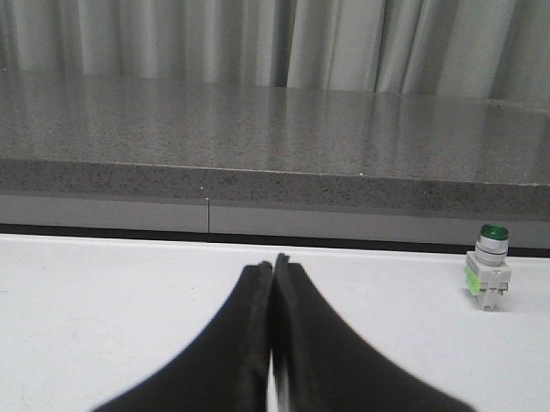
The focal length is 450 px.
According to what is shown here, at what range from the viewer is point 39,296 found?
430 mm

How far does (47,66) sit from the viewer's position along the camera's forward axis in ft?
3.554

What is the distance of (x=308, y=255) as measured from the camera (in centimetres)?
53.1

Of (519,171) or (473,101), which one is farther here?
(473,101)

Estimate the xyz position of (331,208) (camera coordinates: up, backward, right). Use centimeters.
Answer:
(-0.3, -53.3, 6.7)

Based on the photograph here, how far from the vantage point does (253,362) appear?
0.246 feet

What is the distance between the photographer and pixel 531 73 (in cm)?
114.2

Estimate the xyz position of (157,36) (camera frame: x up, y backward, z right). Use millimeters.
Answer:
(400, -1044, -276)

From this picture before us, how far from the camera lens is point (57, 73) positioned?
106.4cm

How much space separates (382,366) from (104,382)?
32.2 centimetres

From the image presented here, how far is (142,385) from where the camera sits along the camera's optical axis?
0.066m

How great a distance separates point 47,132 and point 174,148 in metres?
0.184

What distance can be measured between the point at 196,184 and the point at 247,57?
663mm

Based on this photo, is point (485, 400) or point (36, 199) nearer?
point (485, 400)

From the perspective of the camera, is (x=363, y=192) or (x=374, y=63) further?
(x=374, y=63)

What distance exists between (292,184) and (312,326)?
42.7 cm

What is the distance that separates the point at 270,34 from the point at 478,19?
0.500 m

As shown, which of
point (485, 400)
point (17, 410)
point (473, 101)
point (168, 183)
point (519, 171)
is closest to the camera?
point (17, 410)

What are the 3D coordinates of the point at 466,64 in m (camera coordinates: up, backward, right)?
(0.353, -1.116, 0.476)

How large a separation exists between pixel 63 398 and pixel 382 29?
99.6 cm

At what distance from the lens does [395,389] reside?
0.065 meters

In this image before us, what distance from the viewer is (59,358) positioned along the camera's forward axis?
359mm

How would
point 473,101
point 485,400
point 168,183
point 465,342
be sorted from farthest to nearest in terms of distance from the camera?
point 473,101, point 168,183, point 465,342, point 485,400
